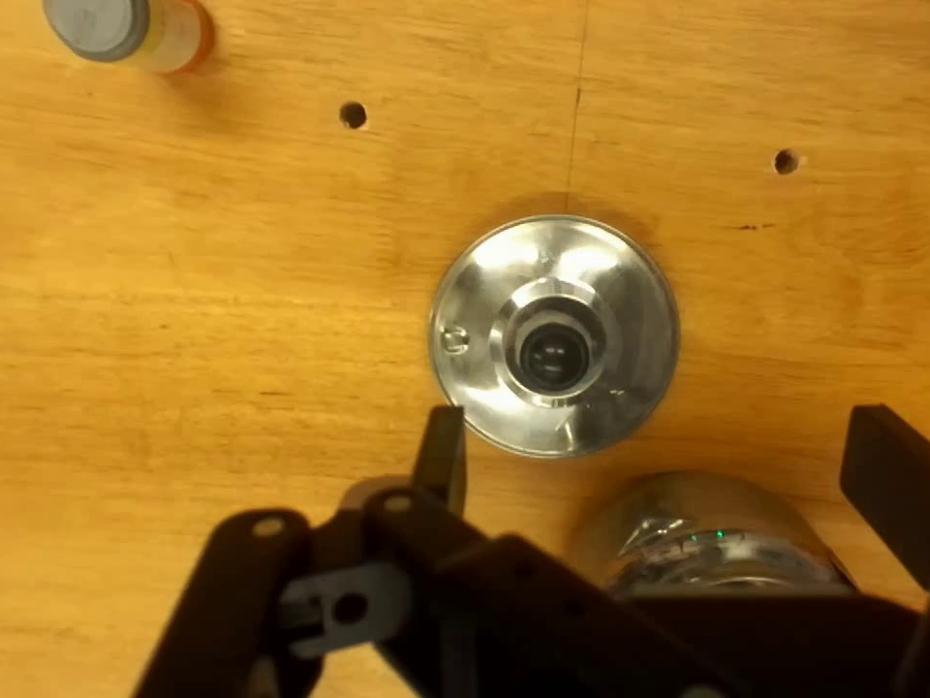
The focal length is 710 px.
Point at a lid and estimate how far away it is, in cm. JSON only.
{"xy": [93, 37], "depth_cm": 20.4}
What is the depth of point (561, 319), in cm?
25.7
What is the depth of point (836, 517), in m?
0.305
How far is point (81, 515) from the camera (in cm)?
29.8
